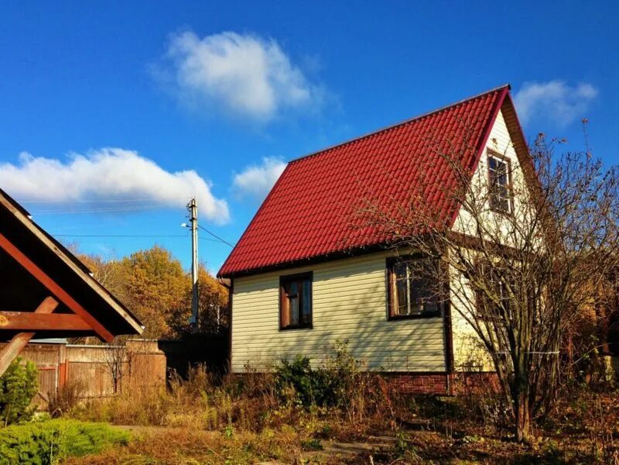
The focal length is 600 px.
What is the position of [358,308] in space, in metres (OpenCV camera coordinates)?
(1.29, 1.98, 15.68)

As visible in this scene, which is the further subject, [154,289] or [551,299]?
[154,289]

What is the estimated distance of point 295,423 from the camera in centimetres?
1258

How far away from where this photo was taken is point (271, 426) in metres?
12.3

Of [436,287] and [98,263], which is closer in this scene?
[436,287]

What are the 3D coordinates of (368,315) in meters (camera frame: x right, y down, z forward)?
(1.52, 2.12, 15.38)

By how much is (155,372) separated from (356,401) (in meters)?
10.0

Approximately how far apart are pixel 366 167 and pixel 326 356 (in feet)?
19.4

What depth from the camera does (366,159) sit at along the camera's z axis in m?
18.6

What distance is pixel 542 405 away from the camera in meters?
10.1

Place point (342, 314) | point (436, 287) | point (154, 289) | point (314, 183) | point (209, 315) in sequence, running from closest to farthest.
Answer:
point (436, 287) → point (342, 314) → point (314, 183) → point (209, 315) → point (154, 289)

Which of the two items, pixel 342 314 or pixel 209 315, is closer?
pixel 342 314

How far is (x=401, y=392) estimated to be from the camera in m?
14.2

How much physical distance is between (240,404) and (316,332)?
10.8ft

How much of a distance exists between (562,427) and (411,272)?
466 centimetres

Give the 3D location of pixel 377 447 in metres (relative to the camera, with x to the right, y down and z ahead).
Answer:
(1.11, 3.48, 9.68)

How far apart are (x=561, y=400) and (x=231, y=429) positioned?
6.01 m

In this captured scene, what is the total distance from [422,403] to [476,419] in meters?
2.44

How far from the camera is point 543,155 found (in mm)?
10656

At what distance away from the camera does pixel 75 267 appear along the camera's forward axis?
5.89m

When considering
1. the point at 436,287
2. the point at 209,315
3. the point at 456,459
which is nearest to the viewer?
the point at 456,459

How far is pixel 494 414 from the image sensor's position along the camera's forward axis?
10273 mm

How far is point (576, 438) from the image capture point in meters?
9.17
